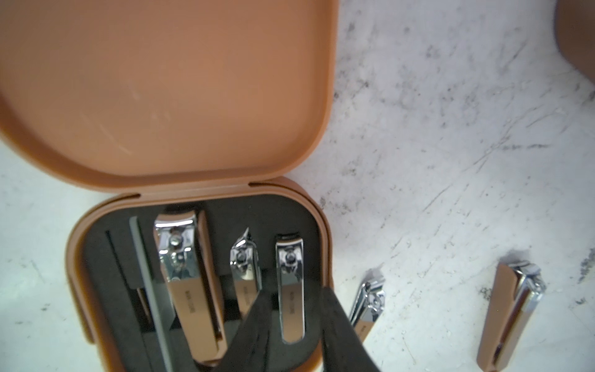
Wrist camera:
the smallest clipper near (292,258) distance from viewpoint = 10 cm
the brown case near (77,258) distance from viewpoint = 8 cm
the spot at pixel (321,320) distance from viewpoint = 8 cm
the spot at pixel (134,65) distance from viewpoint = 7 cm
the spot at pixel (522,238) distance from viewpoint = 14 cm
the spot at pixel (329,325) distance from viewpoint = 7 cm
